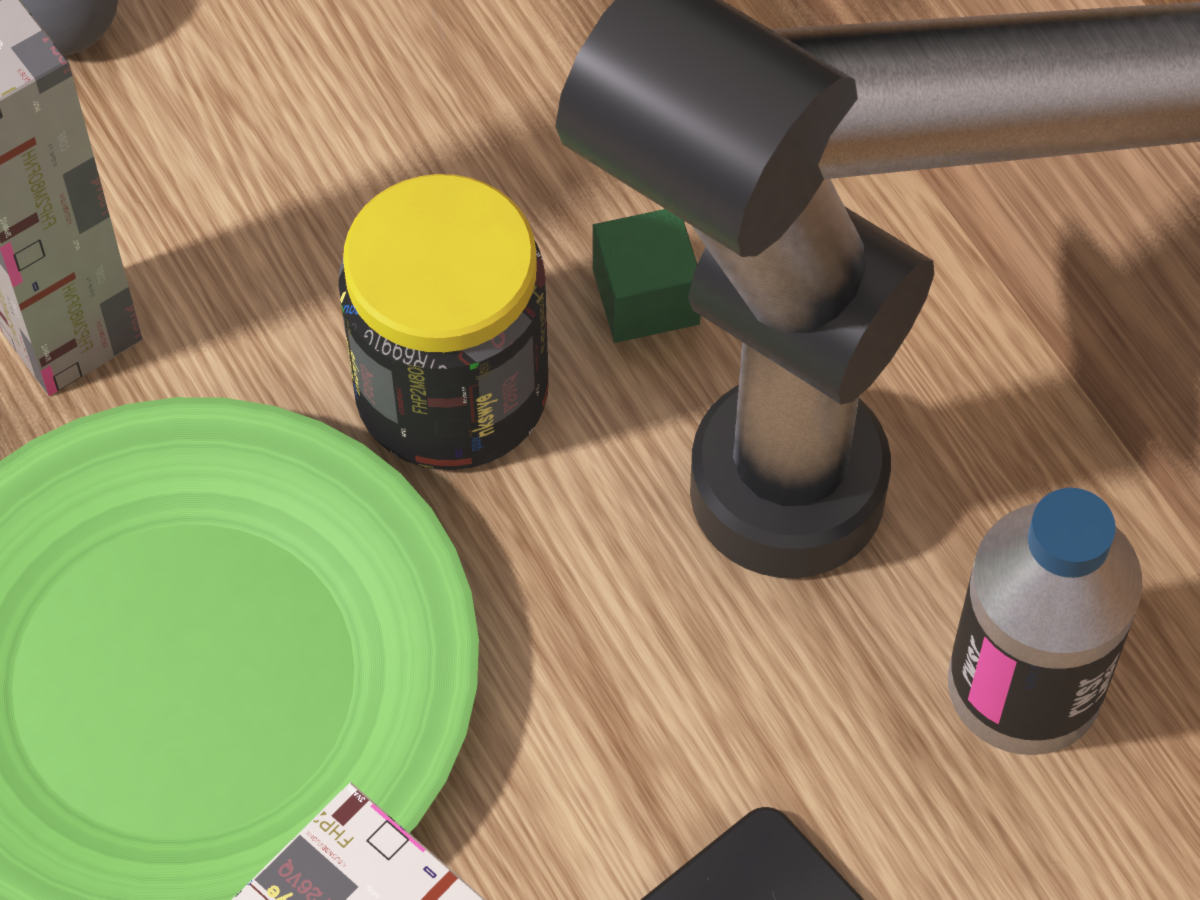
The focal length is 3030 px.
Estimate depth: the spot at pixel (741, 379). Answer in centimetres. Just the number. 116
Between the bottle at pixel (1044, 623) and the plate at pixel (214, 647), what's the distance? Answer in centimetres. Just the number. 34
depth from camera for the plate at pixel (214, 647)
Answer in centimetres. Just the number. 122
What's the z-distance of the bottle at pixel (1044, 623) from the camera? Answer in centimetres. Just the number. 111
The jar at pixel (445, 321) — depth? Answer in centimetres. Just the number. 116
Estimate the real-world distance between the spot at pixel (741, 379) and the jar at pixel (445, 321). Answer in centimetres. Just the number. 12
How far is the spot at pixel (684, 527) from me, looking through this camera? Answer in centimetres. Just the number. 125
